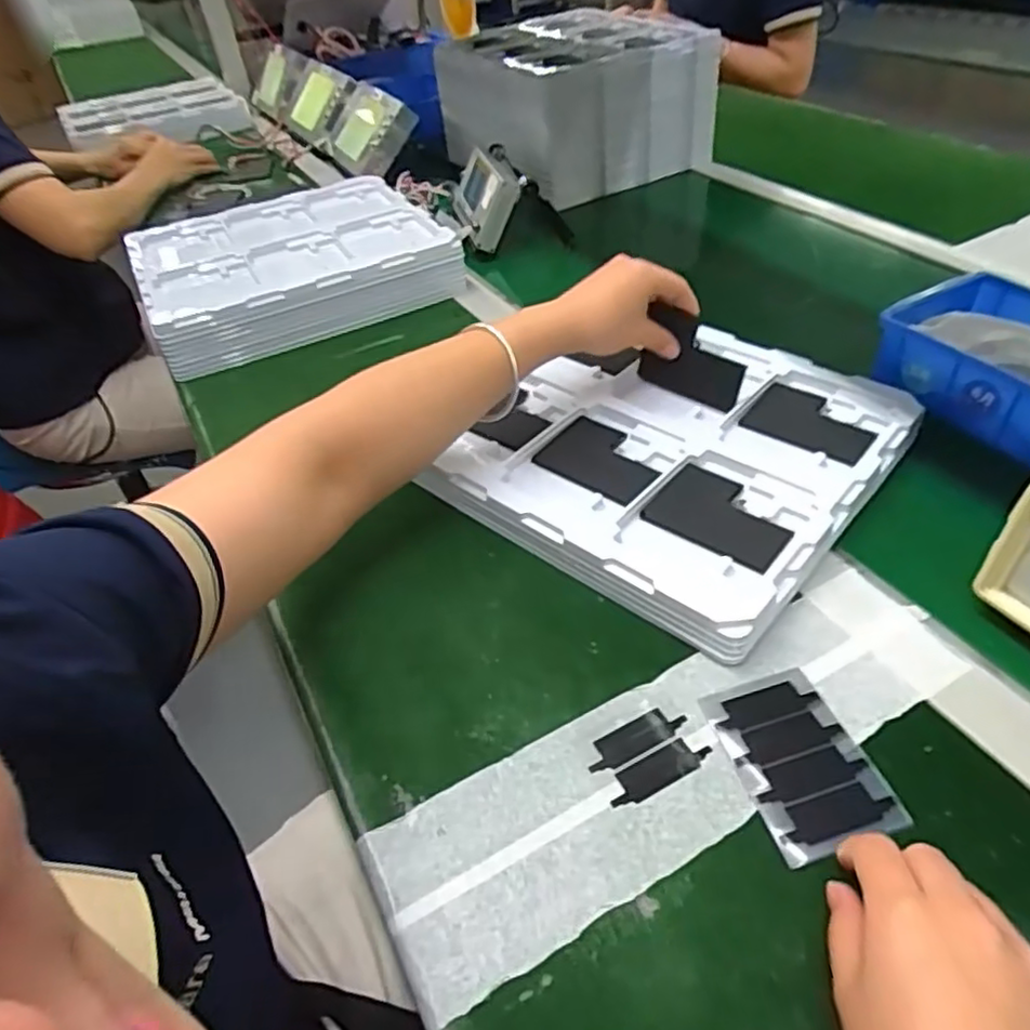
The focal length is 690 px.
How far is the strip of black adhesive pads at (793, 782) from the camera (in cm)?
36.4
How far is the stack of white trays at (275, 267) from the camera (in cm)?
83.1
